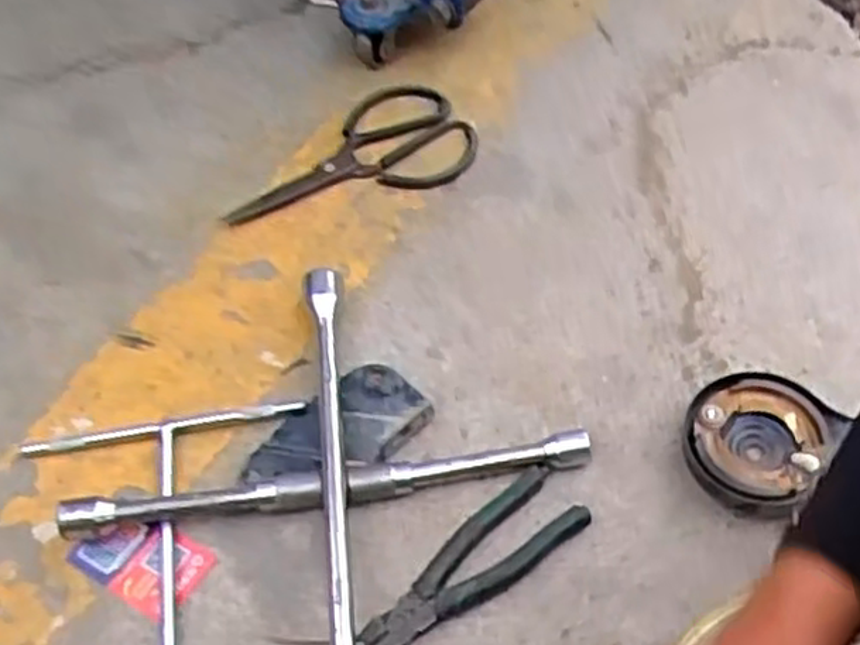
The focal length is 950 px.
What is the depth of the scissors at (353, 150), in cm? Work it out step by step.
Edges: (225, 215), (468, 169)
Real size across the view ≈ 21.0 cm
Size in pixels = √((468 - 225)² + (215 - 169)²) = 247 px
Distance = focal length · real size / size in pixels = 950 · 21.0 / 247 = 80.8 cm
